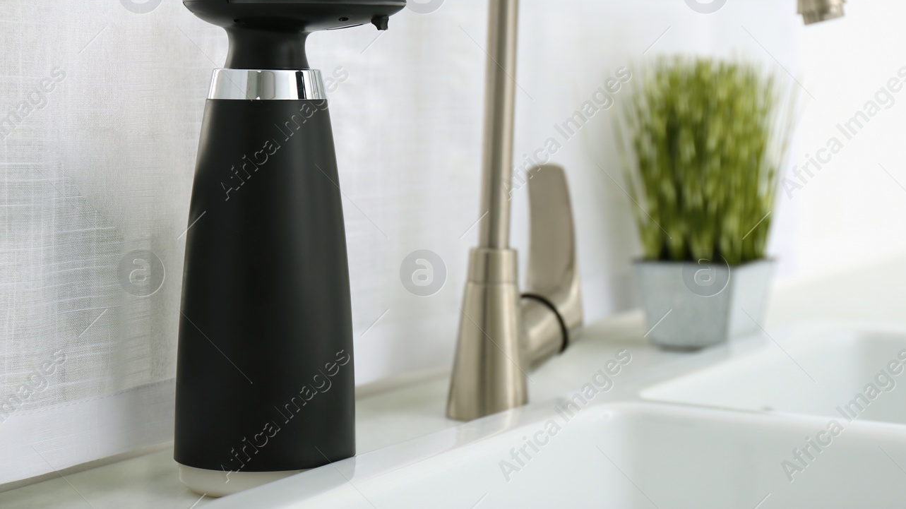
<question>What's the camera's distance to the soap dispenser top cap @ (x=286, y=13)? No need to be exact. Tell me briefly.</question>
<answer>About 59 centimetres.</answer>
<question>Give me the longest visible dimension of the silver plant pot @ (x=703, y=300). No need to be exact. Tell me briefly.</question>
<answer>Estimated 7 centimetres.</answer>
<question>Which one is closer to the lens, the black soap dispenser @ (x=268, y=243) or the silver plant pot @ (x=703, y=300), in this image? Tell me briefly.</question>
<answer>The black soap dispenser is nearer the lens.</answer>
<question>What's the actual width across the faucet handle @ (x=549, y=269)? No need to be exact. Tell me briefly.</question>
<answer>Something like 3 centimetres.</answer>
